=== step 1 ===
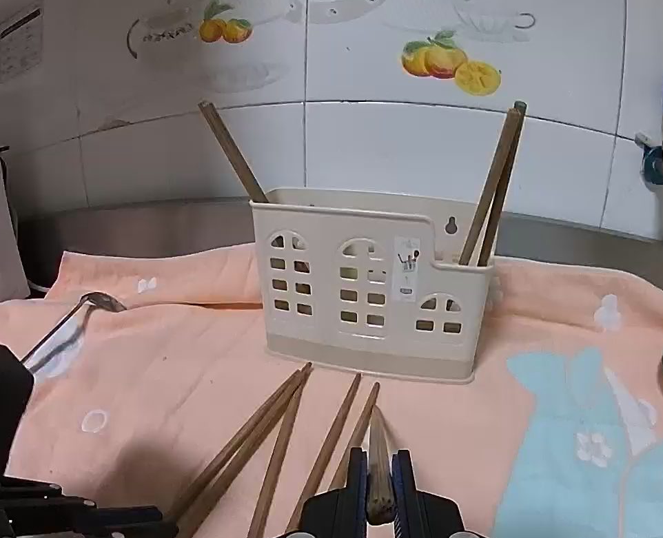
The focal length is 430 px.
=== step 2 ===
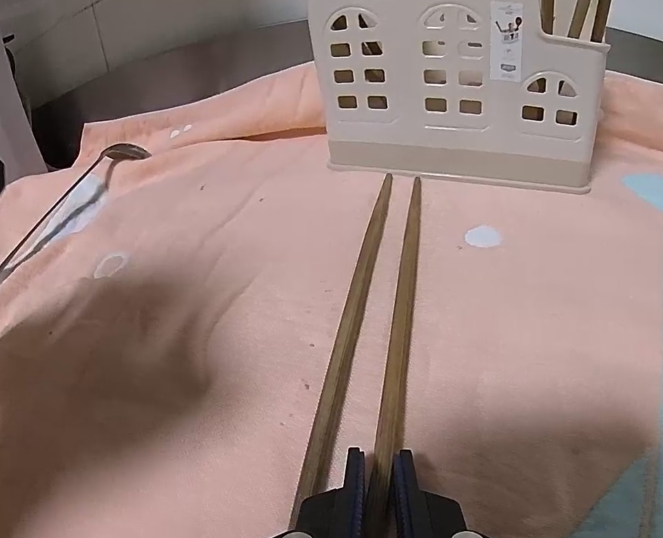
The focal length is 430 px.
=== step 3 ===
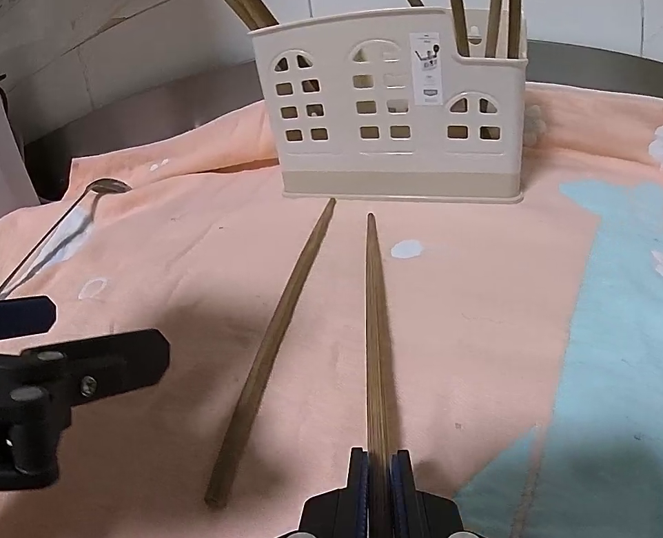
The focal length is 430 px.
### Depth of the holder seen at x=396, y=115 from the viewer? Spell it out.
twenty-eight centimetres

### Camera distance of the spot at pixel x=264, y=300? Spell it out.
twenty-three centimetres

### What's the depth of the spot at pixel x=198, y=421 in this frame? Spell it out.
seventeen centimetres

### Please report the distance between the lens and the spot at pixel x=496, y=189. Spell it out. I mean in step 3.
twenty-nine centimetres

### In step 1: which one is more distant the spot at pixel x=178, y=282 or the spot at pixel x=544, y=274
the spot at pixel x=178, y=282

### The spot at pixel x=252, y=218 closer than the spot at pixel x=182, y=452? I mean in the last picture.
no

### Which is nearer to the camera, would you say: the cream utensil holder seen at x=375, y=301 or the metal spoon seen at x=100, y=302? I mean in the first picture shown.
the cream utensil holder

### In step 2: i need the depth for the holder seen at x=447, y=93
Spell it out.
twenty-five centimetres

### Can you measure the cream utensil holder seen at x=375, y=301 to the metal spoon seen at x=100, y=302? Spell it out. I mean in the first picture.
thirty-two centimetres

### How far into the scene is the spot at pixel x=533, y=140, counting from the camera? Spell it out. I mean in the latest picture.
thirty-six centimetres

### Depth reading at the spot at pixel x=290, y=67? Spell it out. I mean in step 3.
twenty-nine centimetres

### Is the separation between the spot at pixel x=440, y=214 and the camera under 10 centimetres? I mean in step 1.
no

